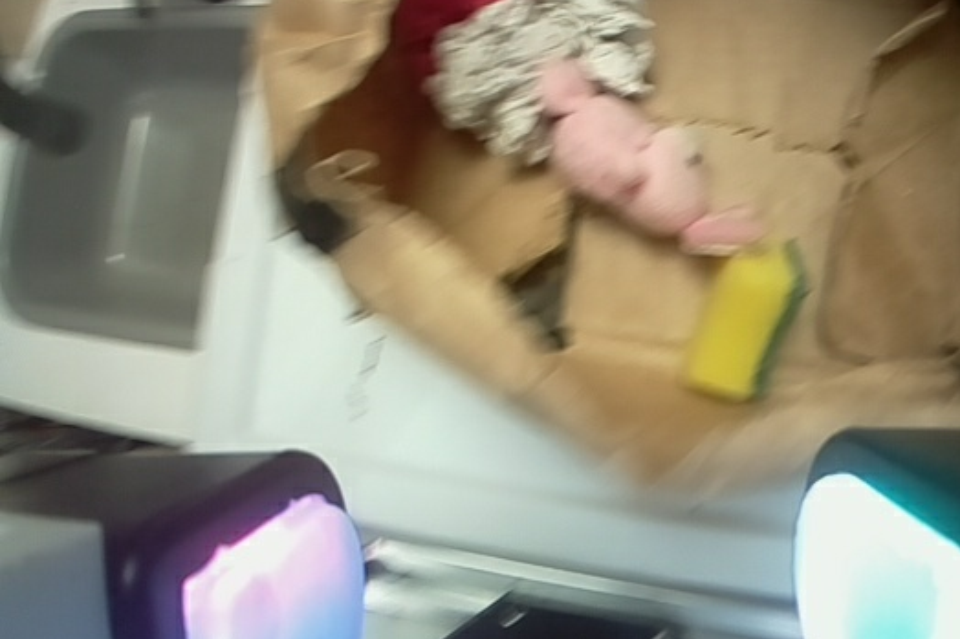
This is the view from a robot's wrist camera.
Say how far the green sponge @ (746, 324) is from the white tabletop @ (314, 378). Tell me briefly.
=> About 19.1cm apart.
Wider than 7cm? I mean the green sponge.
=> No.
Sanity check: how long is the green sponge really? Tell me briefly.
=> Somewhere around 5.9cm.
